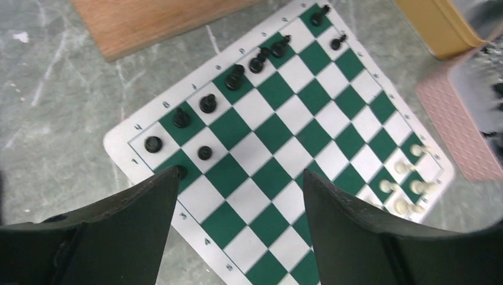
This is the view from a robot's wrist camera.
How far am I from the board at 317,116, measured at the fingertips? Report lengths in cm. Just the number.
20.1
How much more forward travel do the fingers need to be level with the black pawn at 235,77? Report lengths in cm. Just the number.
14.1
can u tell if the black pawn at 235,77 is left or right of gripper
left
